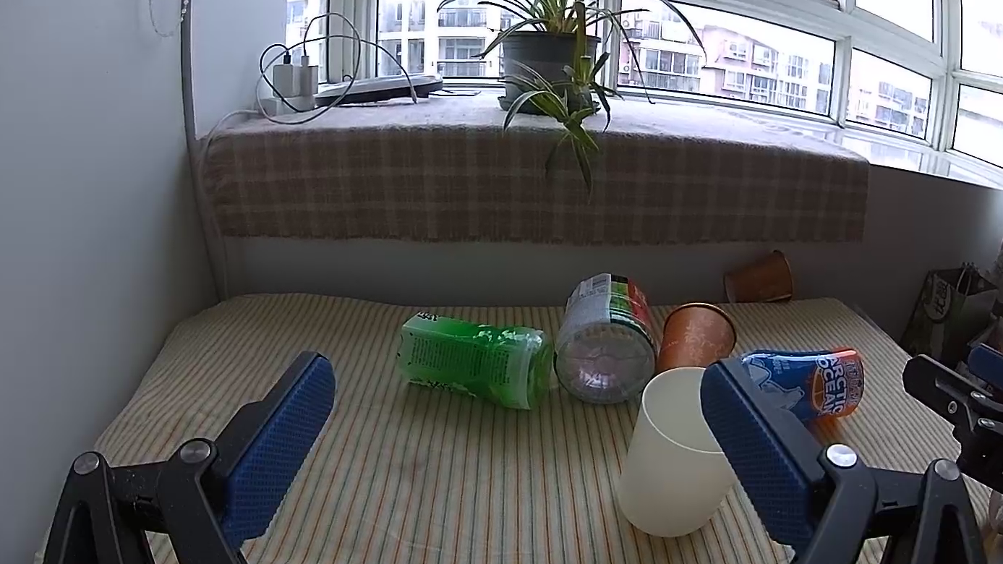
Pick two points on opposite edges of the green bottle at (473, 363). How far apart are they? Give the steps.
True span: about 5.5 cm
Endpoints: (469, 394), (479, 324)
Span in pixels = sqrt((479 - 469)^2 + (394 - 324)^2) = 71 px
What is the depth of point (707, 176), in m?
0.49
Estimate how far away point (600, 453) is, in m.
0.30
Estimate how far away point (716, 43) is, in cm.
116.7
